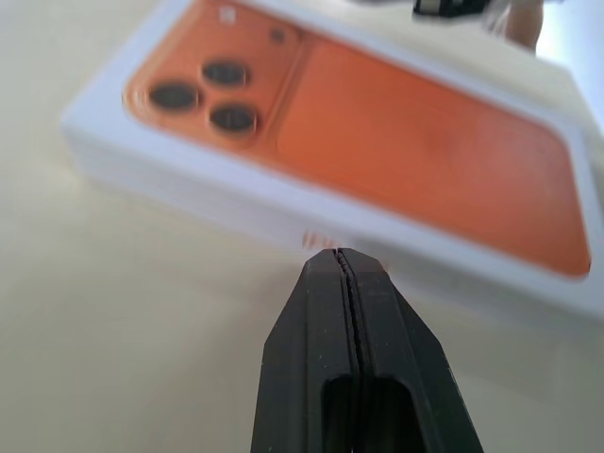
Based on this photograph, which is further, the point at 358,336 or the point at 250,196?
the point at 250,196

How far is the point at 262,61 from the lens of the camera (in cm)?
12.2

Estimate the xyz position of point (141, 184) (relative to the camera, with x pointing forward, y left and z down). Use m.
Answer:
(0.103, 0.046, -0.012)

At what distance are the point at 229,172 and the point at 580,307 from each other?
0.352 ft

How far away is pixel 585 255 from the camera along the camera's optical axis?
119 millimetres

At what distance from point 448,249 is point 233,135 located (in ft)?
0.220

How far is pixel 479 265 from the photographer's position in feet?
0.331

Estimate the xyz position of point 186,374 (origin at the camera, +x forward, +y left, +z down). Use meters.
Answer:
(0.088, 0.028, 0.035)

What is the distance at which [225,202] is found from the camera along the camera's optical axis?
0.333ft

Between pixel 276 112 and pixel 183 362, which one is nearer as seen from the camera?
pixel 183 362

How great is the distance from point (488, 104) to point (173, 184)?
0.421 ft

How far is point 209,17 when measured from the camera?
128 mm

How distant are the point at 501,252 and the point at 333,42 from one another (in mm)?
96

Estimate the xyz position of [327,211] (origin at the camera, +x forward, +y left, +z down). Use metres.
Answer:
(0.098, -0.006, -0.004)

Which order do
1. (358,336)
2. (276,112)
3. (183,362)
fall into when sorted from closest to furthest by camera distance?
(358,336) → (183,362) → (276,112)

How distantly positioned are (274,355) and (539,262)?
88 millimetres

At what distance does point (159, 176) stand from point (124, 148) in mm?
11

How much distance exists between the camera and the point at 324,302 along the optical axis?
0.068m

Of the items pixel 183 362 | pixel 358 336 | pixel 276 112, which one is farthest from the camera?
pixel 276 112

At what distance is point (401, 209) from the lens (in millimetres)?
104

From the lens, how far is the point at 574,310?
10.7 centimetres

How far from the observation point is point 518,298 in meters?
0.105

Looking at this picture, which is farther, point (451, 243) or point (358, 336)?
point (451, 243)
